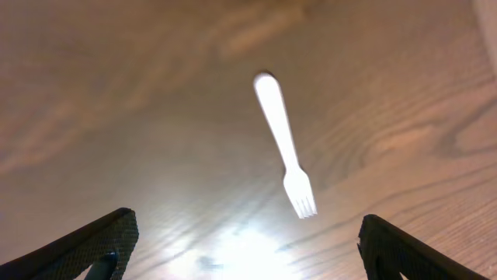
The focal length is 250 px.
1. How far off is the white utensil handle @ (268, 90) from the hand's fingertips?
7.6 in.
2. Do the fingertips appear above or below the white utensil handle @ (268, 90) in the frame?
Below.
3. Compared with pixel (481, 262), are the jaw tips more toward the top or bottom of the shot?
Top.
